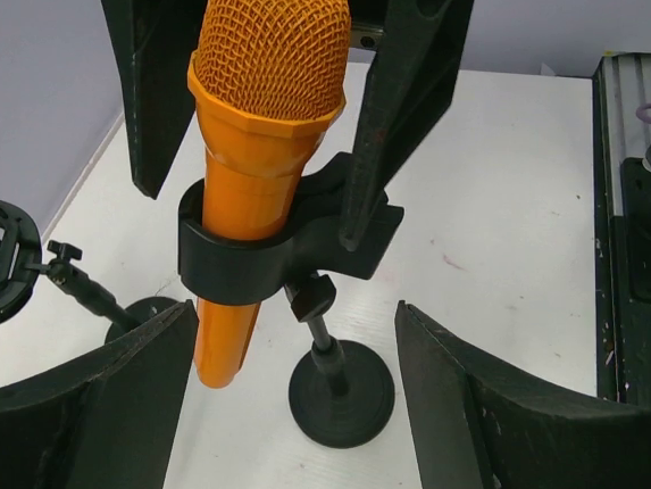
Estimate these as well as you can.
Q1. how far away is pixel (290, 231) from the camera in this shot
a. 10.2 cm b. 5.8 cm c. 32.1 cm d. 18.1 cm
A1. d

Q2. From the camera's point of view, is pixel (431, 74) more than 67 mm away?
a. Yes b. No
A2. a

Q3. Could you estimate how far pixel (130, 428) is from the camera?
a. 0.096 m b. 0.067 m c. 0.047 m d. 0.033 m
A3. a

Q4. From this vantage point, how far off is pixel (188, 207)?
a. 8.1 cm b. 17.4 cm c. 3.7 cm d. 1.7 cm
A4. b

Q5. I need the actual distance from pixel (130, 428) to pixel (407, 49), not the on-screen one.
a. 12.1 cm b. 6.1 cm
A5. a

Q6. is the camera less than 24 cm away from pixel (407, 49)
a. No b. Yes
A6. b

